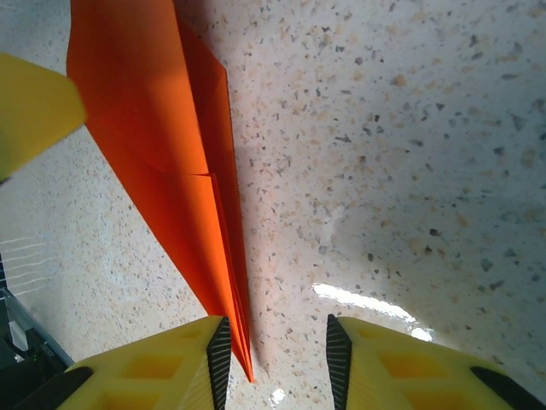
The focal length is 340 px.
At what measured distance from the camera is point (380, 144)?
97 millimetres

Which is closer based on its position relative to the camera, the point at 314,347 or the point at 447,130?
the point at 447,130

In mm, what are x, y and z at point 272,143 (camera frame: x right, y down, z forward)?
(-1, -24, 124)

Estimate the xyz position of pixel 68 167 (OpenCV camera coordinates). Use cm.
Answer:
(-17.4, -3.4, 28.1)

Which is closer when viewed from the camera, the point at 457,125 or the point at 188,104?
the point at 457,125

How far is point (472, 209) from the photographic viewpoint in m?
0.084

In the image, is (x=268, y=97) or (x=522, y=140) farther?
(x=268, y=97)

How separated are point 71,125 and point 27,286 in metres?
0.513

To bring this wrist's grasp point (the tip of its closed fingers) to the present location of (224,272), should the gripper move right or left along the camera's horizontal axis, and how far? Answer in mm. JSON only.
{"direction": "left", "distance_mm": 22}

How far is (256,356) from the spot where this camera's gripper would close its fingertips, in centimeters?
6.8

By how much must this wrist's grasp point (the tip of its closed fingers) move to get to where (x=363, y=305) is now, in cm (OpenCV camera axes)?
(2.8, -0.3, 1.7)

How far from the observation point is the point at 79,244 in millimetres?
295

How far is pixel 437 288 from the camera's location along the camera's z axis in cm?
9.3

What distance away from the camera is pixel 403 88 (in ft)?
0.295

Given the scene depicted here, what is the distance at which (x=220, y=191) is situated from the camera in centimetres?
13.7

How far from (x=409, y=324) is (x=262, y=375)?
3.16 inches

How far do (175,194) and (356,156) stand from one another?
0.079 metres

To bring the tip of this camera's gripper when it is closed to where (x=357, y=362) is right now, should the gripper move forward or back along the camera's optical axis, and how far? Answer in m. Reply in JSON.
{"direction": "back", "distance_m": 0.029}

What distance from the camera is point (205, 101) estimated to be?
0.133 meters

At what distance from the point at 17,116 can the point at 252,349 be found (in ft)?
0.409

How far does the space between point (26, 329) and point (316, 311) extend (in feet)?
2.099

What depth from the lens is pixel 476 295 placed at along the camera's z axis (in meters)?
0.086

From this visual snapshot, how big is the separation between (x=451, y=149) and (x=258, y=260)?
0.084 meters

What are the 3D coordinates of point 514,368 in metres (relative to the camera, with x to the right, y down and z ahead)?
(0.060, 0.040, 0.083)

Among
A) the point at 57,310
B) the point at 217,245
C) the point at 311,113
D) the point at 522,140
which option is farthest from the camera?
the point at 57,310

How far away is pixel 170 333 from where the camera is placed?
7.7 centimetres

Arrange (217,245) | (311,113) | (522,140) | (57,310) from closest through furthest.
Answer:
(522,140) → (311,113) → (217,245) → (57,310)
